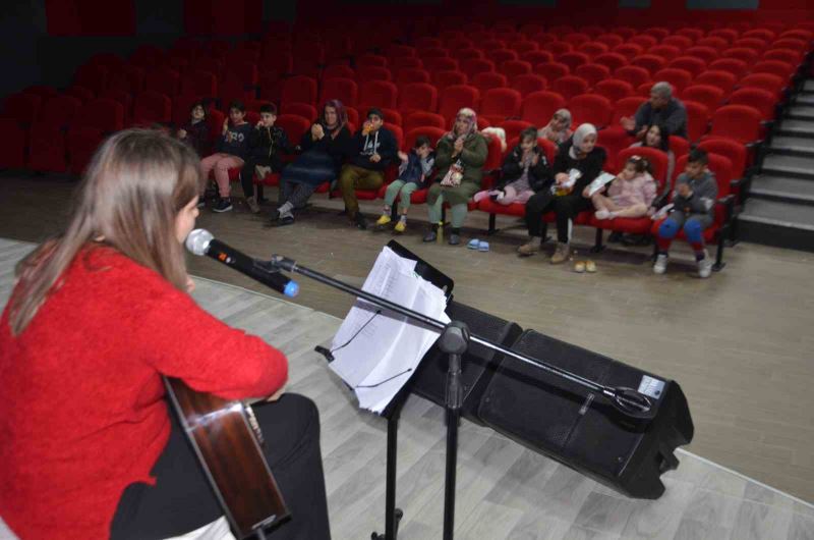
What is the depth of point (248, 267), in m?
1.553
